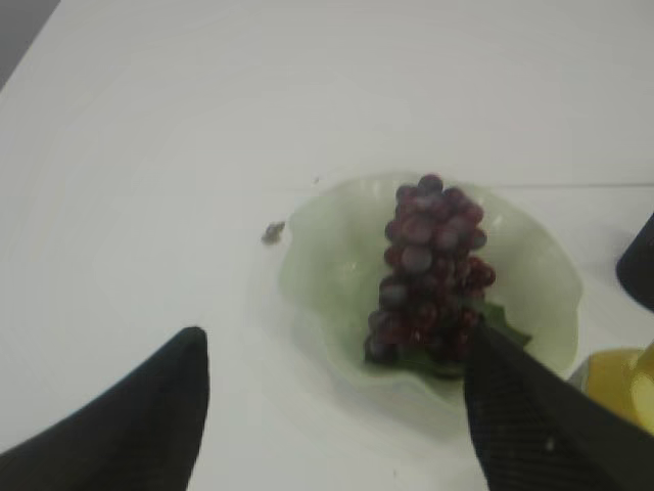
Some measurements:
Looking through the camera, the point at (x=327, y=160) is about 52.2 cm away.
In this image, the depth of the point at (x=447, y=356) is roughly 33.2 cm.
The Euclidean distance from the point at (x=281, y=157) to the point at (x=381, y=394) measures 27.2 cm.
The point at (x=613, y=120) sits 60.5 cm from the camera.
